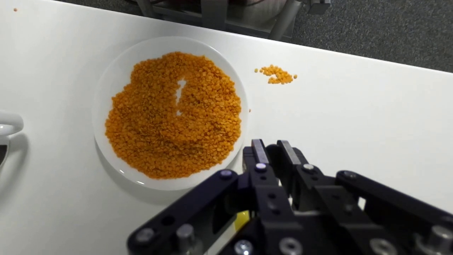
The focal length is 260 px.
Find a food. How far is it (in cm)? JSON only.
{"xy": [170, 143], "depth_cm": 29.6}
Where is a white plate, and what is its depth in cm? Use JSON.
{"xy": [158, 46], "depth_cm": 31.1}
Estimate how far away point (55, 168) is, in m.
0.31
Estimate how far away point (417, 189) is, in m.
0.33
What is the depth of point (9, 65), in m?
0.32
